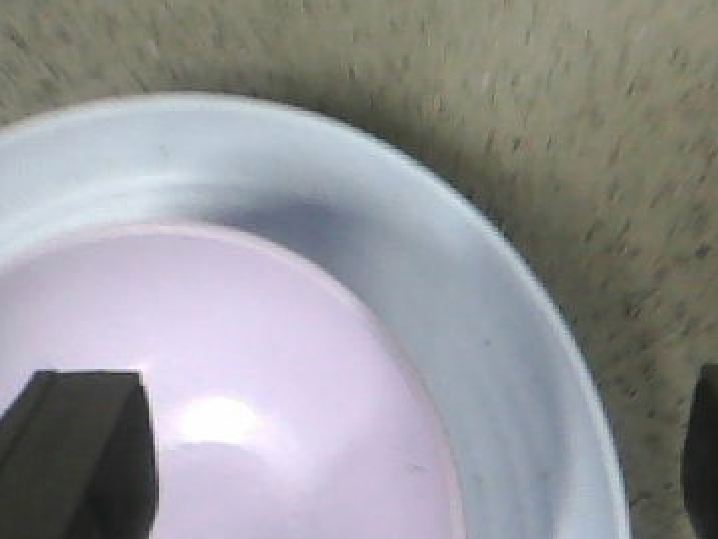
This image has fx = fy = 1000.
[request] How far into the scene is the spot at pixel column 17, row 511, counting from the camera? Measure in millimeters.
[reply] ~86 millimeters.
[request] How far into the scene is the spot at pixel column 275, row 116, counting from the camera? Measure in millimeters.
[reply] ~264 millimeters.
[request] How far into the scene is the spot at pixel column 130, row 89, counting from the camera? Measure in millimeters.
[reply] ~310 millimeters.
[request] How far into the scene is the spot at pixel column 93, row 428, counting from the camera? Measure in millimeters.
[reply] ~97 millimeters.
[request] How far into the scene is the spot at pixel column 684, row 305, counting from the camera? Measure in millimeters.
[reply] ~268 millimeters.
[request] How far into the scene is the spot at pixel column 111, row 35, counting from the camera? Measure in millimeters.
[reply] ~317 millimeters.
